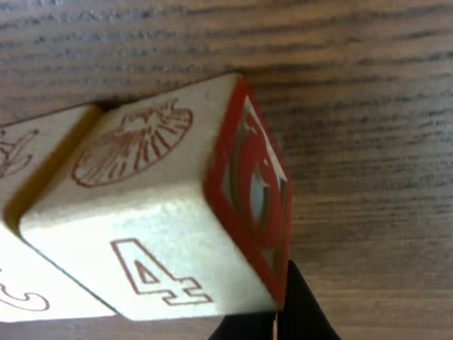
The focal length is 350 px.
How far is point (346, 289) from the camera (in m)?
0.11
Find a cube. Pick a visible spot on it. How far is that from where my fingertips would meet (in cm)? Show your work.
Where the fingertips would meet: pixel (274, 276), depth ≈ 9.5 cm
Cube: pixel (157, 219), depth ≈ 4.5 cm
Ahead = object depth − fingertip depth = 4.5 − 9.5 = -5.0 cm
Right of the fingertips ≈ -1.5 cm
Down from the fingertips ≈ -2.6 cm
Distance = √(ahead² + right² + down²) = √((-5.0)² + (-1.5)² + (-2.6)²) = 5.8 cm
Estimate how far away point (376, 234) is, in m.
0.09
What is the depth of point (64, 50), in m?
0.06
